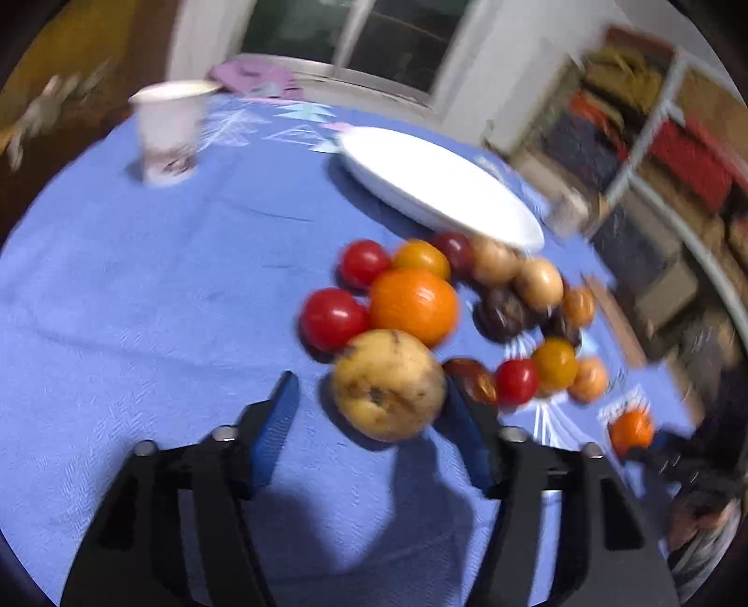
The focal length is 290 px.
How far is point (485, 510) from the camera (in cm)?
10.6
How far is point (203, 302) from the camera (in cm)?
13.2
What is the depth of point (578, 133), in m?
1.06
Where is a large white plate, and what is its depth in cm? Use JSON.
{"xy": [419, 178], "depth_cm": 33.1}
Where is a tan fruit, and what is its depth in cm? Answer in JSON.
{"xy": [388, 380], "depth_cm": 9.8}
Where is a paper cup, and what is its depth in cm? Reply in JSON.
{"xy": [172, 110], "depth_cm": 13.4}
